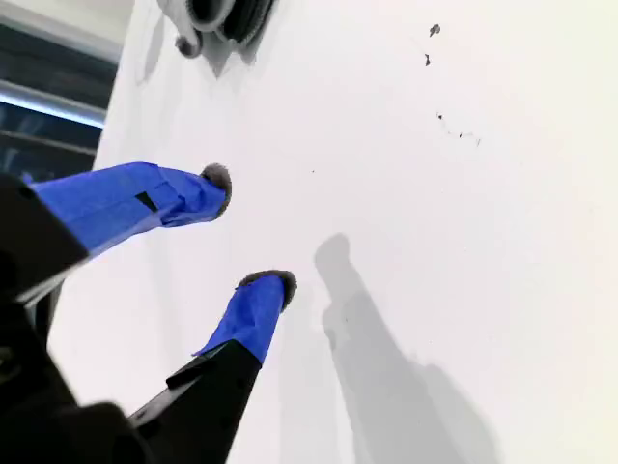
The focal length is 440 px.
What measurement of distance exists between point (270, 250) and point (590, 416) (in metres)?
0.134

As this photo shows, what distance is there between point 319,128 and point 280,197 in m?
0.036

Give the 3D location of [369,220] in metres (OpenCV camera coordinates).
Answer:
(0.019, -0.004, 0.145)

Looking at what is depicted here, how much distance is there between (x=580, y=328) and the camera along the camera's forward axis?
0.089m

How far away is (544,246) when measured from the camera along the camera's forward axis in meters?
0.097

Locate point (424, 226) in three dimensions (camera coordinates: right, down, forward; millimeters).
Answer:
(32, -1, 126)

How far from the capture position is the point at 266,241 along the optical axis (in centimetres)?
19.9

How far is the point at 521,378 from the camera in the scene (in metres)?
0.097

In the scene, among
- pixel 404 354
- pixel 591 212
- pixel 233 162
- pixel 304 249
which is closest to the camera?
pixel 591 212

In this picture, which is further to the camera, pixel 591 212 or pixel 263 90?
pixel 263 90

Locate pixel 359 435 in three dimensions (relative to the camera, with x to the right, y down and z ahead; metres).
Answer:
(0.015, 0.063, 0.135)

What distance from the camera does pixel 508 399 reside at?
99 millimetres

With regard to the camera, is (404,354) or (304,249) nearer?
(404,354)

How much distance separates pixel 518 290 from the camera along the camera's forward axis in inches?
3.97

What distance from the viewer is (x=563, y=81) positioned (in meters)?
0.098

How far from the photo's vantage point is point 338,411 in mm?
145

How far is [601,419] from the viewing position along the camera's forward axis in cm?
8.4

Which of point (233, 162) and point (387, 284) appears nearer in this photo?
point (387, 284)

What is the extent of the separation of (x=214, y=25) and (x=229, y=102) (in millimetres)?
42

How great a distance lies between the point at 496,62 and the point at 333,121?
70 millimetres

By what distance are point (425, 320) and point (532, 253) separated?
0.035 m

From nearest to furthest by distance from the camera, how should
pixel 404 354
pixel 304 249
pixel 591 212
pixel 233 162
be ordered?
pixel 591 212
pixel 404 354
pixel 304 249
pixel 233 162

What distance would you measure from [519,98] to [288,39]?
137mm
